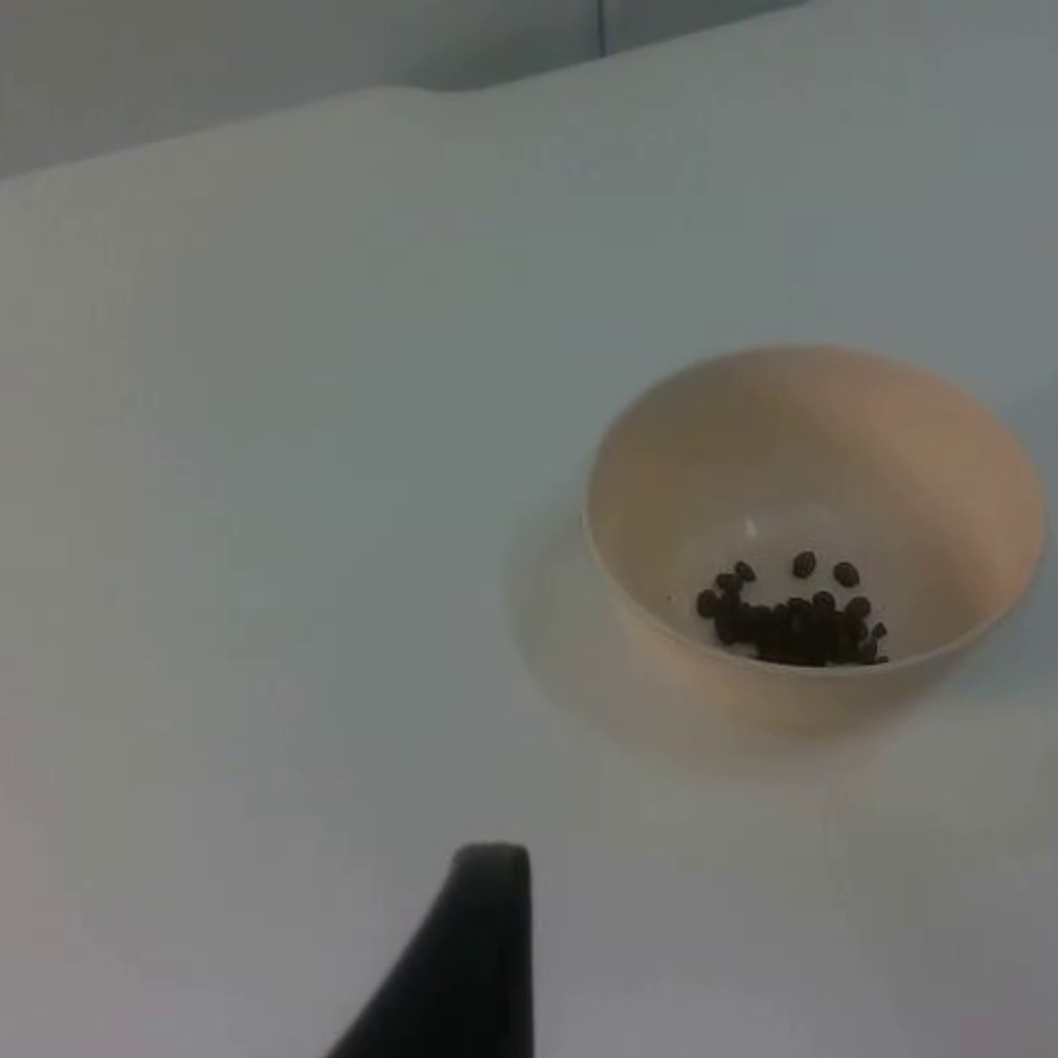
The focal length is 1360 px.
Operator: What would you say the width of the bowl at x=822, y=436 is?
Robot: Somewhere near 14.5 cm.
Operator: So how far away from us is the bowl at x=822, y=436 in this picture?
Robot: Its depth is about 50.2 cm.
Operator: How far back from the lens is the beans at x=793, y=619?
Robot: Depth: 49.0 cm.
